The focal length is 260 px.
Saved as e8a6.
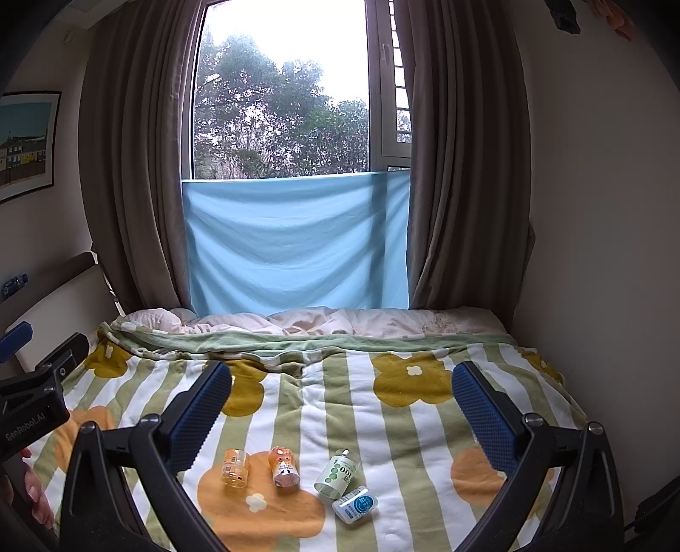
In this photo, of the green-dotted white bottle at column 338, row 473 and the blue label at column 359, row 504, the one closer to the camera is the blue label.
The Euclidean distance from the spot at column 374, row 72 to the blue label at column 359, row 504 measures 1.428 m.
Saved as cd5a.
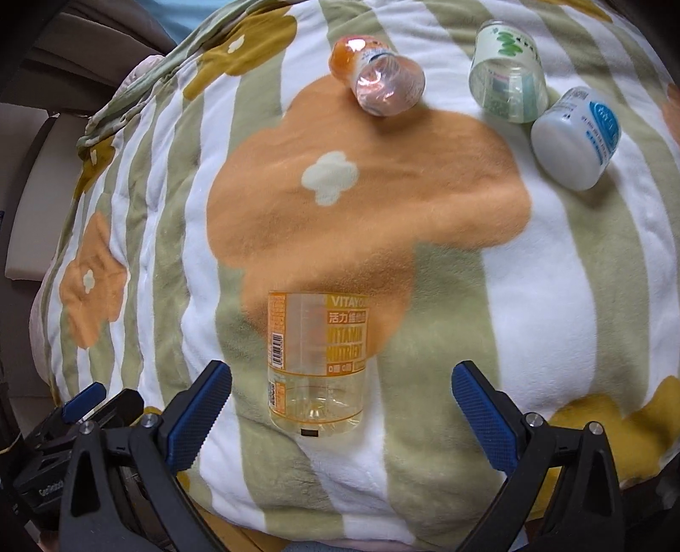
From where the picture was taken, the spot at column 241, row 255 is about 0.221 m away.
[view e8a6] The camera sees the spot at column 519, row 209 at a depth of 0.888 m.
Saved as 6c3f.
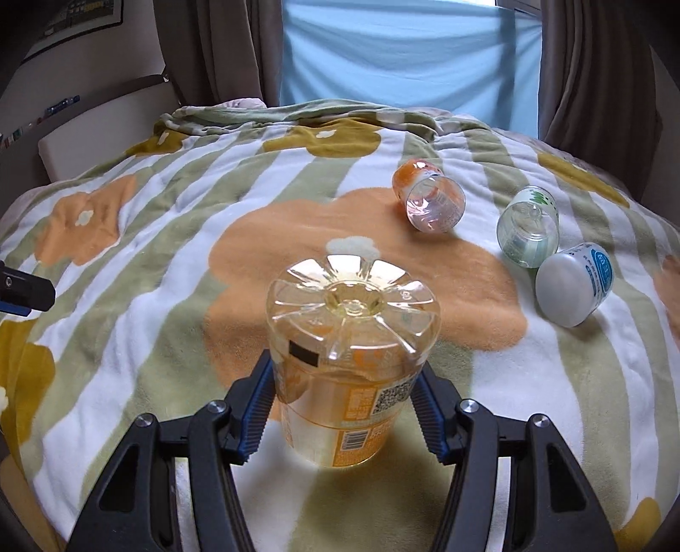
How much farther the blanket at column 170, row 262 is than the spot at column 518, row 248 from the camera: 0.040 m.
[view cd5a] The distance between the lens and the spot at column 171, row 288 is 0.265 m.
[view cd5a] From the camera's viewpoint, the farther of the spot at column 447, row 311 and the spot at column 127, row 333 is the spot at column 127, row 333.
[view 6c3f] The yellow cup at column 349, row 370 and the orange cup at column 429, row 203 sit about 0.194 m from each other.
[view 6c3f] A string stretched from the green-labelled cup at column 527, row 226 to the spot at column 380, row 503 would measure 0.228 m.
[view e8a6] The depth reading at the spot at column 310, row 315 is 1.027 m.
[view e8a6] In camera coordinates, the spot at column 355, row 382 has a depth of 0.698 m.
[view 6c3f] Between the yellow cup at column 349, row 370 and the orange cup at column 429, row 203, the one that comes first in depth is the yellow cup.
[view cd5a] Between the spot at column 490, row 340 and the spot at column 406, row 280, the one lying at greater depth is the spot at column 406, row 280.
